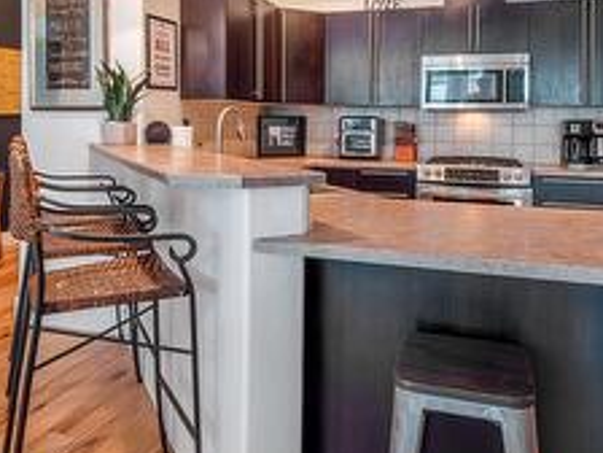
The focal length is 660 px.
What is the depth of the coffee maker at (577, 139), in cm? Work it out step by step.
Edges: (576, 118), (576, 165)
True span ≈ 33.9 cm
Apparent span = 165 − 118 = 47 px
Distance = focal length × true span ÷ apparent span = 660 × 33.9 ÷ 47 = 476.0 cm
